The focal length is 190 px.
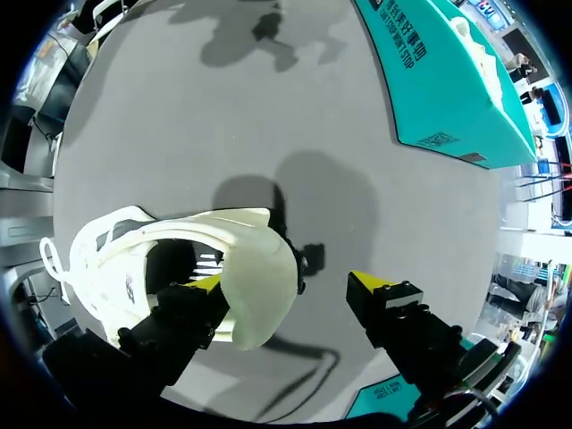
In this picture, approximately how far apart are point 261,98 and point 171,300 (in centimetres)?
20.1

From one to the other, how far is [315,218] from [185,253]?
0.412 feet

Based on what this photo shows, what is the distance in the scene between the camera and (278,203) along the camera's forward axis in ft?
0.61

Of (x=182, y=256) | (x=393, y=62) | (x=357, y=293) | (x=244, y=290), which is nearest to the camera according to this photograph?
(x=244, y=290)

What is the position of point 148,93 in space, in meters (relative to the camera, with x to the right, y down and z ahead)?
(-0.188, -0.152, 0.169)

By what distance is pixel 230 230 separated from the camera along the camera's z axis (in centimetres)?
10.3

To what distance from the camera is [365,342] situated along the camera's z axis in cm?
19.4

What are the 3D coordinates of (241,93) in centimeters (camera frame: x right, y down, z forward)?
(-5.2, -12.7, 18.1)

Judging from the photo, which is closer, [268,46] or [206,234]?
[206,234]

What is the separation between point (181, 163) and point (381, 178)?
0.721ft

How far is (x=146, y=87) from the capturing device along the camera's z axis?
0.17 metres

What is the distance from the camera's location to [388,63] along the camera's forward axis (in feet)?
0.58

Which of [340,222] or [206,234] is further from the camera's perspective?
[340,222]

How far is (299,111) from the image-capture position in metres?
0.19

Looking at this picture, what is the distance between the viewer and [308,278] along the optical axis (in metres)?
0.19

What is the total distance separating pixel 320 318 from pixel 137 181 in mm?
266

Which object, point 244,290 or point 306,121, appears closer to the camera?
point 244,290

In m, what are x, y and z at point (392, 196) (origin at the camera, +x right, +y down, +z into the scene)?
(0.121, -0.012, 0.196)

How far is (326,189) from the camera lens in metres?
0.19

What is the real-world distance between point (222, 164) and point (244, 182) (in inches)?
1.21

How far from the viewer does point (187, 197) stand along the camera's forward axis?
0.578ft

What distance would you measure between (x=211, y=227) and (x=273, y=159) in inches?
4.19

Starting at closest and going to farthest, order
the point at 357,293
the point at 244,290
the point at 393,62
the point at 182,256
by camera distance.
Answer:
the point at 244,290 < the point at 357,293 < the point at 182,256 < the point at 393,62
